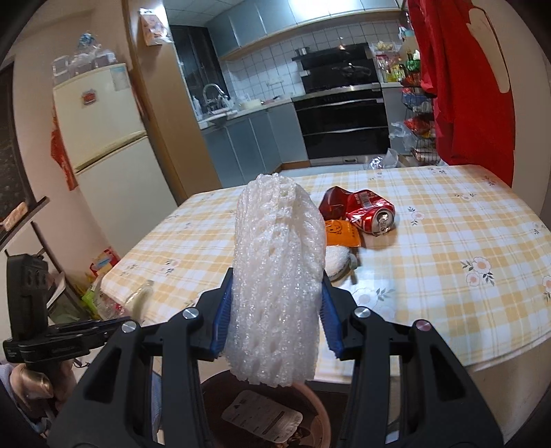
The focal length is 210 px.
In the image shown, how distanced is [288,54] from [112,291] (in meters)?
2.85

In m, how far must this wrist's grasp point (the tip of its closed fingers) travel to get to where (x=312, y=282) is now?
0.04

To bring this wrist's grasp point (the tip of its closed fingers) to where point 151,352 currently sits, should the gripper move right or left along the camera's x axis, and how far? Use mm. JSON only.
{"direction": "left", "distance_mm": 49}

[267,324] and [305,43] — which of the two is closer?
[267,324]

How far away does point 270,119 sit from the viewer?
212.4cm

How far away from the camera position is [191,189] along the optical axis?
1216mm

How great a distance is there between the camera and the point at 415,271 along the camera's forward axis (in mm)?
263

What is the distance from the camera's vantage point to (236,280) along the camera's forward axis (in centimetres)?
9.6

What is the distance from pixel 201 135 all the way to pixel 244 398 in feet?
4.50

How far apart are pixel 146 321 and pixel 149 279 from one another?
0.444ft

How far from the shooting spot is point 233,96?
250.6cm

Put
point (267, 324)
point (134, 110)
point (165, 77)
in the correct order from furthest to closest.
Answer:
point (165, 77) → point (134, 110) → point (267, 324)

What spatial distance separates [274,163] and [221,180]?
0.87 meters

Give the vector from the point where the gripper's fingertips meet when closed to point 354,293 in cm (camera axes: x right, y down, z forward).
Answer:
(11.0, 6.6, 14.4)

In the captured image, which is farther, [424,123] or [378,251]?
[424,123]

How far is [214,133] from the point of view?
1.46m

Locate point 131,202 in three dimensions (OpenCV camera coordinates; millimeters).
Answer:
(-759, -95, 918)

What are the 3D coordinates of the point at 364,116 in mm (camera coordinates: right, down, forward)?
(843, -990, 1718)

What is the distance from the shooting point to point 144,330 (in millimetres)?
62

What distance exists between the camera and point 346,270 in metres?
0.32

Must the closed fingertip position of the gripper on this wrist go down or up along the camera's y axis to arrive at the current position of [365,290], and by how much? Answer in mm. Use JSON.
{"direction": "down", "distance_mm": 62}

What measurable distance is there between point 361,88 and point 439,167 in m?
1.51

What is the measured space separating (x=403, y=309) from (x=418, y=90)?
1.41 meters

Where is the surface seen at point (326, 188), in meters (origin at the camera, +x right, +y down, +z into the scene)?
(0.143, -0.091, 0.581)

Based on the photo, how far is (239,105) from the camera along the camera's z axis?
2.18 m

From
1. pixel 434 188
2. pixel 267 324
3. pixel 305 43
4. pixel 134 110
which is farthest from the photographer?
pixel 305 43

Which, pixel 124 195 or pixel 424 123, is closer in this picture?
pixel 124 195
